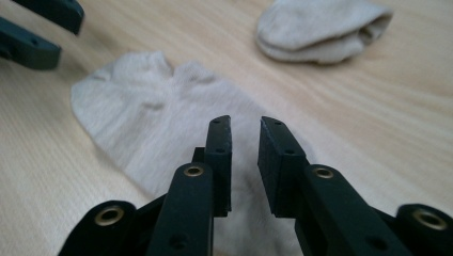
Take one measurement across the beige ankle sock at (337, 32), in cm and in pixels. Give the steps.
Real size ≈ 9.6 cm
Endpoints: (256, 32), (383, 32)
Size in the image = 383 − 256 = 127 px
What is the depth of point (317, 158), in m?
0.13
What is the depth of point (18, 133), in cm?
14.7
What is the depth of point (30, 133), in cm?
14.6
